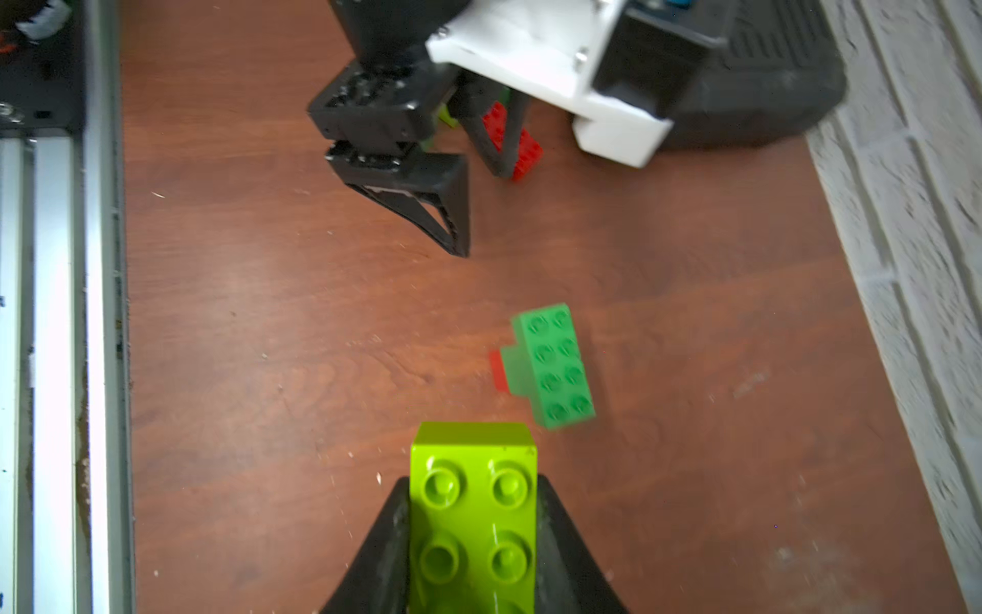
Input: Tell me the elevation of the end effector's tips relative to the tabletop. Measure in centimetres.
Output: roughly 18.6 centimeters
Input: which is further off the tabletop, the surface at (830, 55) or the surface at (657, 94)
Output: the surface at (657, 94)
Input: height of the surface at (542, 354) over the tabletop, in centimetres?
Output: roughly 9.5 centimeters
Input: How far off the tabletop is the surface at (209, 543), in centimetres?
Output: roughly 0.0 centimeters
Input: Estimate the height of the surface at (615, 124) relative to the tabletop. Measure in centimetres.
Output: roughly 19.6 centimeters
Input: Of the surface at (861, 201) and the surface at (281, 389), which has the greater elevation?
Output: the surface at (861, 201)
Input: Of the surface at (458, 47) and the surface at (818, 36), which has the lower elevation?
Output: the surface at (818, 36)
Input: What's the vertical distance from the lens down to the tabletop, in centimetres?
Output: roughly 28.6 centimeters
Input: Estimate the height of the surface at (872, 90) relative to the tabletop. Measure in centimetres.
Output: roughly 5.8 centimeters
